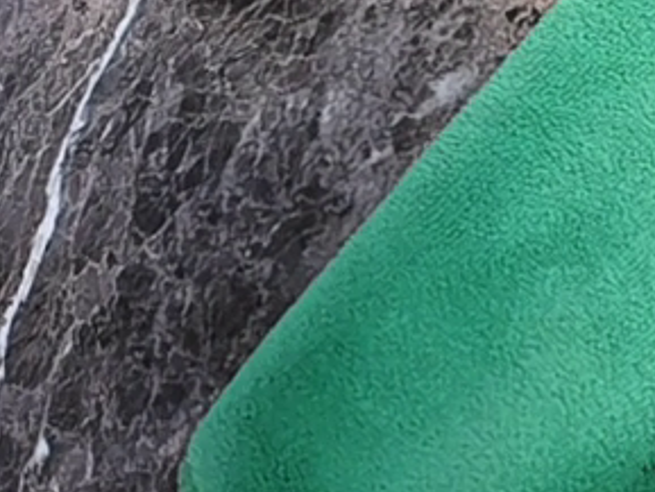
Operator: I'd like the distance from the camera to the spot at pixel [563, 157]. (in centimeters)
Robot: 13.7cm
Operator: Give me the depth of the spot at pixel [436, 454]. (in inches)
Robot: 5.6in
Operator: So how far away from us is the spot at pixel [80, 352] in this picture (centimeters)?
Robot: 20.6cm
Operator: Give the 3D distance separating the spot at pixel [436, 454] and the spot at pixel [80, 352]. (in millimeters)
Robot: 111mm
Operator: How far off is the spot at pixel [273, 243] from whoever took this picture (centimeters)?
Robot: 17.6cm
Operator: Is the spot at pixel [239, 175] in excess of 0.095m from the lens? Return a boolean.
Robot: true
